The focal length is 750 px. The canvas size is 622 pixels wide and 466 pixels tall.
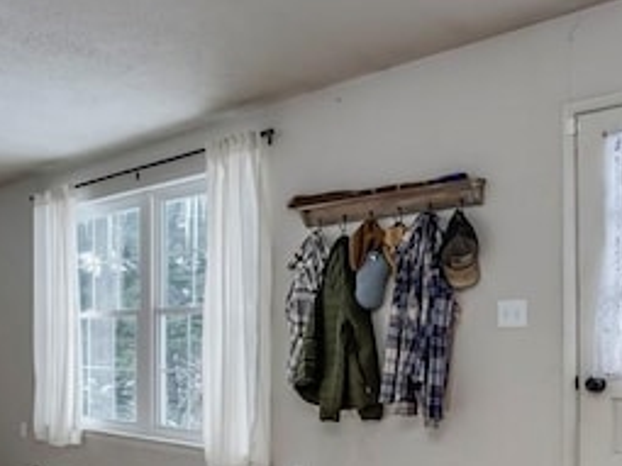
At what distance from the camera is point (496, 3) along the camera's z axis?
3.02m

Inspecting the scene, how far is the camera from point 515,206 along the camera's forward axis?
3.20 metres

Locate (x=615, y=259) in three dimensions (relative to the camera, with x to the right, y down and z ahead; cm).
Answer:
(107, 12, 294)

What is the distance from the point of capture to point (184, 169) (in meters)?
4.42

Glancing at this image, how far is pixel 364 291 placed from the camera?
347 cm

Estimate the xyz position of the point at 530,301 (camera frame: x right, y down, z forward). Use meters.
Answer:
(0.83, 0.28, 3.11)

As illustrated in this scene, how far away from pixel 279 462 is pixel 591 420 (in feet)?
4.96

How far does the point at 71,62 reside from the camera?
10.7 ft

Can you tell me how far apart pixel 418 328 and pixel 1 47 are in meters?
2.09

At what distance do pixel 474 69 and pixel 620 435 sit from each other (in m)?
1.55

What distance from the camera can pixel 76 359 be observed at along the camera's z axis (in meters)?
4.81

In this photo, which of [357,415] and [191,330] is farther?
[191,330]

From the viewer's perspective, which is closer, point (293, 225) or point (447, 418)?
point (447, 418)

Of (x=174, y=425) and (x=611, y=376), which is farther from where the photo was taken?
(x=174, y=425)

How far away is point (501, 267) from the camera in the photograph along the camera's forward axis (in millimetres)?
3196

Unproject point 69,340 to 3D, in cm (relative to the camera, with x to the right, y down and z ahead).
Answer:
(-162, 71, 482)

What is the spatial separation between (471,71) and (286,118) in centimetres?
99

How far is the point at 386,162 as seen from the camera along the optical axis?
3602 millimetres

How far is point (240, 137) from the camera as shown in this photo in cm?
402

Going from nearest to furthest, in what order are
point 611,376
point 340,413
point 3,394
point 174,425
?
1. point 611,376
2. point 340,413
3. point 174,425
4. point 3,394

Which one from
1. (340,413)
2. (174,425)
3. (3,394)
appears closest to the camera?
(340,413)

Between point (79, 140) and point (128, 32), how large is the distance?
1645 millimetres

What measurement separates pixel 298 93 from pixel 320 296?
1029 millimetres
